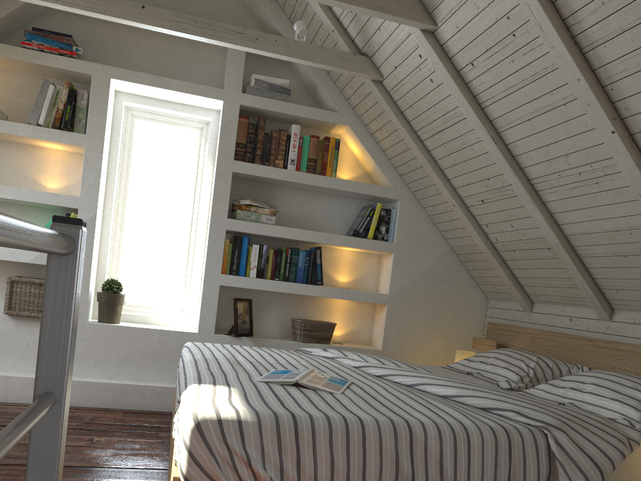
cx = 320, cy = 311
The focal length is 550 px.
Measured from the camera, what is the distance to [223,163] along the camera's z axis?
10.3 ft

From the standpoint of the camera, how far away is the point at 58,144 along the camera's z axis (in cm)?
297

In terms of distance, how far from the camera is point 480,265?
11.0 ft

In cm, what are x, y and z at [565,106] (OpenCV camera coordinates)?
(87, -73, 195)

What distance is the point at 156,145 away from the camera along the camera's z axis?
133 inches

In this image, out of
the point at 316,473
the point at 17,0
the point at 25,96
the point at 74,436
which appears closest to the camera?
the point at 316,473

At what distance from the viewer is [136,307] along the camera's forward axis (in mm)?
3353

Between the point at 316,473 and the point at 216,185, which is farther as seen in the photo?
the point at 216,185

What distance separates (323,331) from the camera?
3350 mm

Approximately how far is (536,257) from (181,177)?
2139mm

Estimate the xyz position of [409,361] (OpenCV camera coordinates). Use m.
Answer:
(0.57, 0.31, 3.50)

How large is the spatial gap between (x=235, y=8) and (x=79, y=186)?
1.41m

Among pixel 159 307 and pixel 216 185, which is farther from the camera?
pixel 159 307

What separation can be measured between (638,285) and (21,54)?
317cm

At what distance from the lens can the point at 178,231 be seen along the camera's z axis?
3.45m

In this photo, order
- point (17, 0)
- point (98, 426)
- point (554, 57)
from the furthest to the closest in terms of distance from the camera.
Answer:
point (17, 0)
point (98, 426)
point (554, 57)

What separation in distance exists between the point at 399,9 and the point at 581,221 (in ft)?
3.71

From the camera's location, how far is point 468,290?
11.7ft

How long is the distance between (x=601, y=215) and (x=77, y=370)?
2.68 metres

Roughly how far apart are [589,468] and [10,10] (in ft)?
10.9

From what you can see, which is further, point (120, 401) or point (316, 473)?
point (120, 401)

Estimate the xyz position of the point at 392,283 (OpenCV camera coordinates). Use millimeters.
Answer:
(451, -179, 3437)

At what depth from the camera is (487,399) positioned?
1796 millimetres
